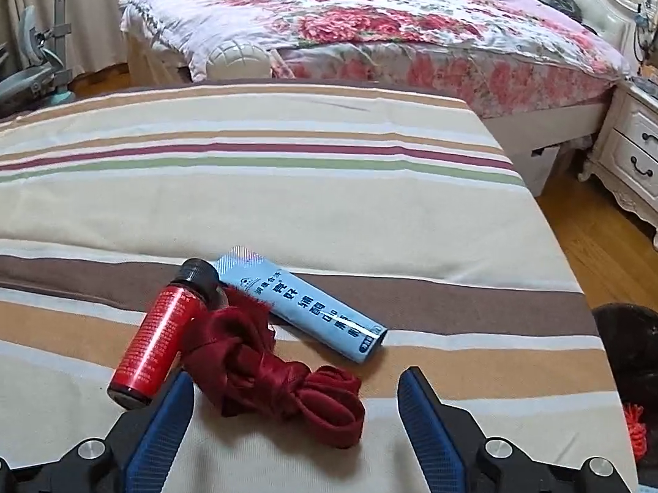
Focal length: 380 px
the light blue tube at (308, 309) physical width: 2 cm
camera-to-floral quilt at (388, 19) distance: 59 cm
the small red bottle at (154, 337) depth estimate: 14 cm
